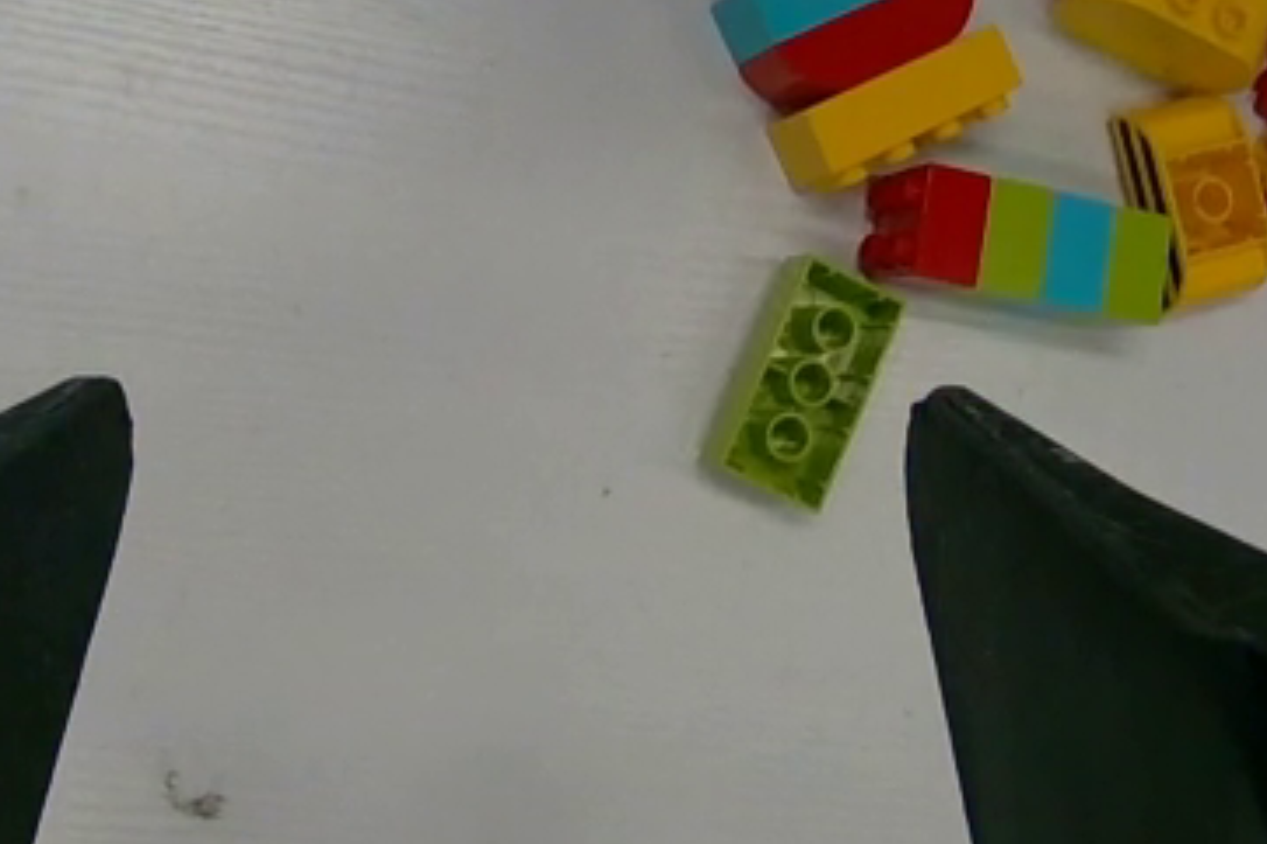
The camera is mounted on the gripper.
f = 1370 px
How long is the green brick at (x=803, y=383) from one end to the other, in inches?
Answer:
about 2.5 inches
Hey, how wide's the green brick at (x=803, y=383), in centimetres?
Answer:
about 3.6 centimetres
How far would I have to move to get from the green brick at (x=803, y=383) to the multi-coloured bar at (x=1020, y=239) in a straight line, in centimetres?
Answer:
about 7.1 centimetres
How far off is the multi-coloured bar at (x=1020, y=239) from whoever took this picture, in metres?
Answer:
about 0.372 metres
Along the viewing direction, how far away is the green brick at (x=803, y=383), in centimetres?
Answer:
about 37.9 centimetres
